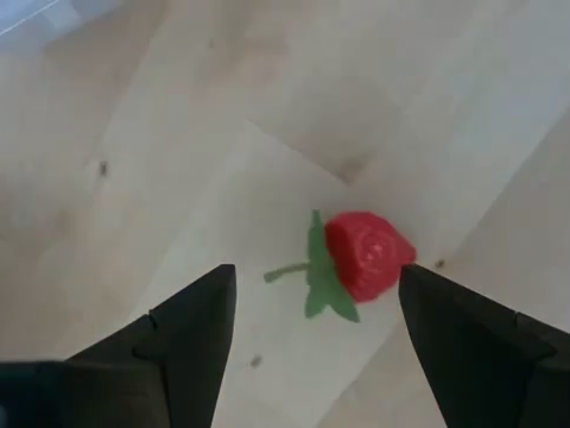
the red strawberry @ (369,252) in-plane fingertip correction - 2 centimetres right, 0 centimetres up
